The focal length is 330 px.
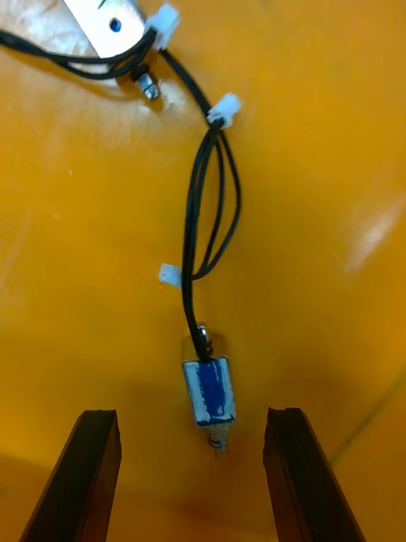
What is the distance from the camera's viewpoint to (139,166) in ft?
0.330

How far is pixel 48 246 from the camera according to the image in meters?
0.106

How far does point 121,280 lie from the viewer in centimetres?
11.2

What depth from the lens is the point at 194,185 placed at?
9.6 centimetres

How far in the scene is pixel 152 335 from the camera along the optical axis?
0.120m

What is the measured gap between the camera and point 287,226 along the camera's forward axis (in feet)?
0.360

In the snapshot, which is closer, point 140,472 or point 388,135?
point 388,135

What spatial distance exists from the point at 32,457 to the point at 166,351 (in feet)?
0.238

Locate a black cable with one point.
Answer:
[199, 220]

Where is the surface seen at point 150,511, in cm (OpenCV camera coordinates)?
(-1.9, 10.8, 14.3)

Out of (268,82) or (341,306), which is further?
(341,306)

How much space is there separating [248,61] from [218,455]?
5.75 inches

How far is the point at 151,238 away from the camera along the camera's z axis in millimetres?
108

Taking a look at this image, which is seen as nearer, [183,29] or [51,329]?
[183,29]

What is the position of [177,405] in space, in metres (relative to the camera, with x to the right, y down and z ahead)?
(-0.007, 0.056, 0.130)

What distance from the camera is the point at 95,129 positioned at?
3.78 inches

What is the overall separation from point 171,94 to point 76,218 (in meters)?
0.047

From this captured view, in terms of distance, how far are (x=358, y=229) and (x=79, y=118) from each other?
9.5cm
